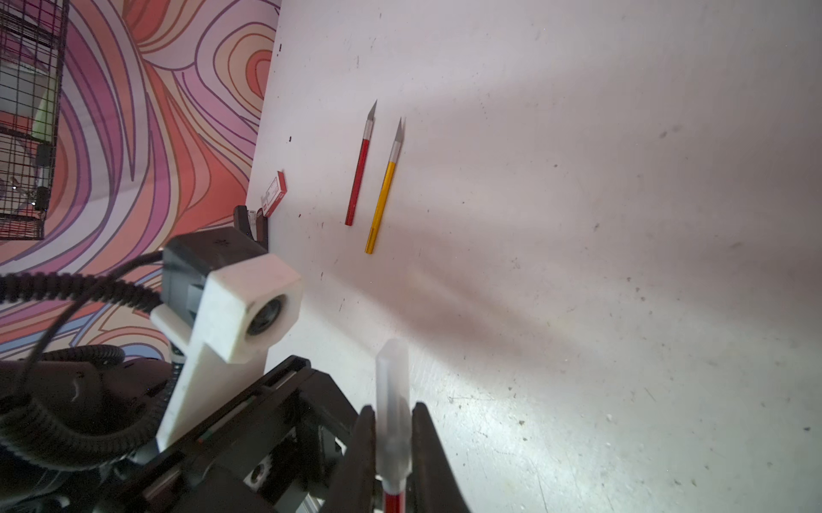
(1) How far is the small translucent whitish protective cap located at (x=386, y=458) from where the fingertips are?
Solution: 2.6 centimeters
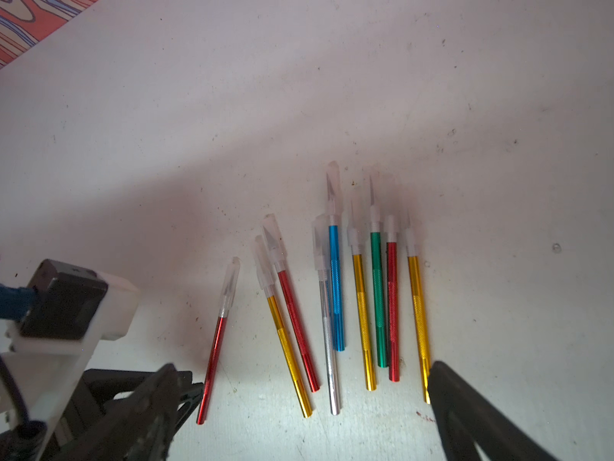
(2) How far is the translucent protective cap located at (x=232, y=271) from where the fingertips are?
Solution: 18.2 centimeters
